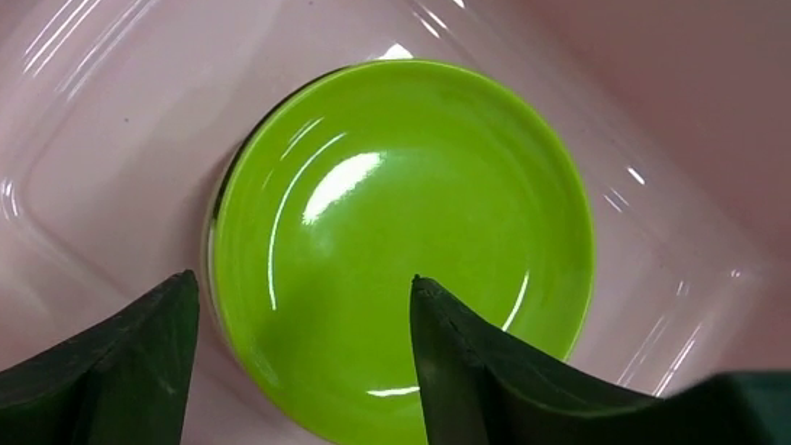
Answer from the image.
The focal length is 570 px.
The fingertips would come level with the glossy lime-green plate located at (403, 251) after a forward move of 5.2cm.
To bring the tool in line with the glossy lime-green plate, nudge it right.
